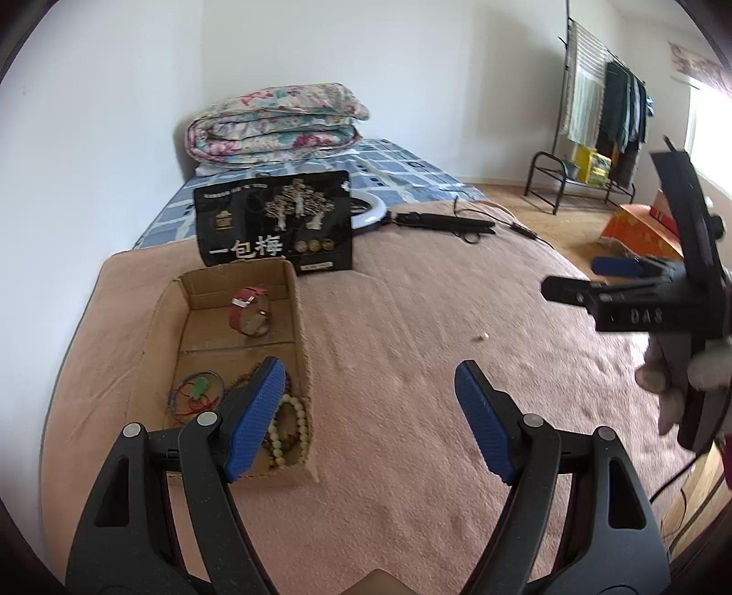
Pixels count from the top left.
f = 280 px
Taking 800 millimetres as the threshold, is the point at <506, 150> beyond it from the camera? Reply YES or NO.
YES
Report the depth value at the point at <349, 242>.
408 millimetres
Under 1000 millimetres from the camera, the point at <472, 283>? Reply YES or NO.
YES
